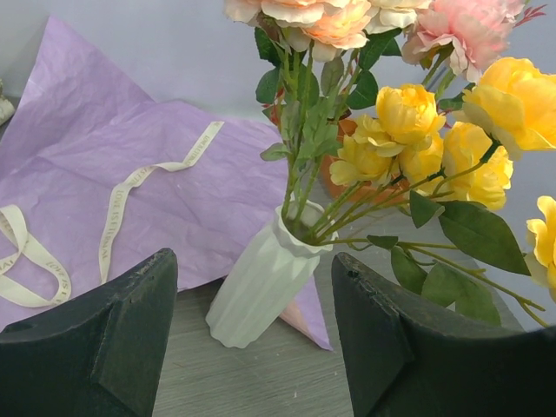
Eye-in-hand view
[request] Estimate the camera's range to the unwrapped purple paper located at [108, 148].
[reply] Roughly 65.2 cm.
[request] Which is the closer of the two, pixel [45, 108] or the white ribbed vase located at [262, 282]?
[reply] The white ribbed vase located at [262, 282].
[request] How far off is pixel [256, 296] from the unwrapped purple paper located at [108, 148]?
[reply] Roughly 41.5 cm.
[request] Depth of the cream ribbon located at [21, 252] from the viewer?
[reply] Roughly 46.7 cm.
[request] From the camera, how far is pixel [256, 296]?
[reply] Roughly 42.5 cm.
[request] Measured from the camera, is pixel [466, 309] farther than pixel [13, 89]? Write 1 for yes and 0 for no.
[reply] 0
